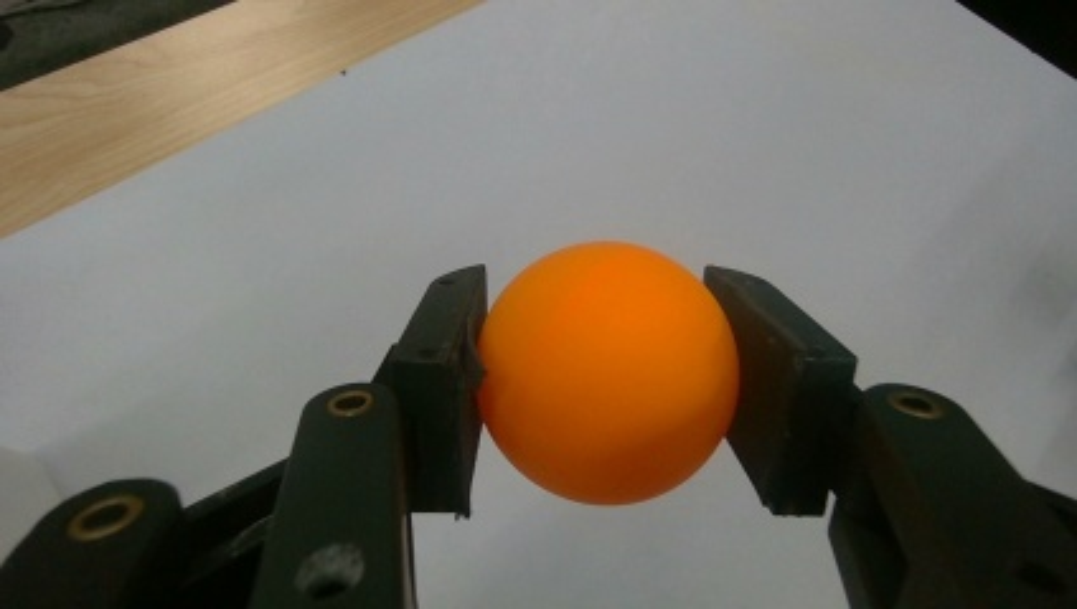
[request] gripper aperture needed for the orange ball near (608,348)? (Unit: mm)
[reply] ~39 mm.
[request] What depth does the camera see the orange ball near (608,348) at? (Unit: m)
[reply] ~0.080 m.
